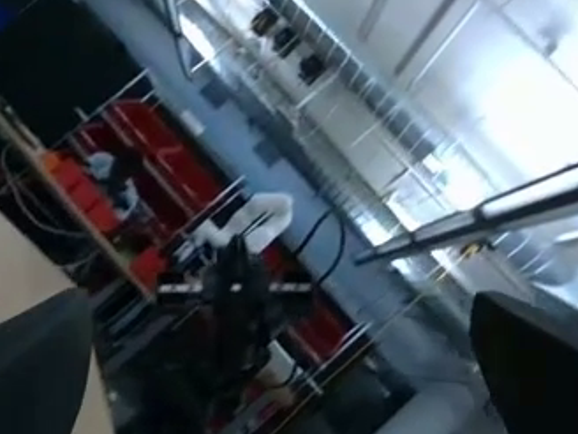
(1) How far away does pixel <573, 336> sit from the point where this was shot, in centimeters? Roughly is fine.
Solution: Depth: 9 cm.
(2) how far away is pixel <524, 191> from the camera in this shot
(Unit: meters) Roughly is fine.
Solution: Its depth is about 2.89 m.
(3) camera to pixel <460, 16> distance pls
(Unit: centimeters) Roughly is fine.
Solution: 317 cm or so.
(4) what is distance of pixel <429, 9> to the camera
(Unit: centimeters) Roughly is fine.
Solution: Maybe 335 cm.
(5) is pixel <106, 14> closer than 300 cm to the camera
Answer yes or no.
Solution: No
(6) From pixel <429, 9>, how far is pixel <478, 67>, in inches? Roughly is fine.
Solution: That's roughly 17 in.
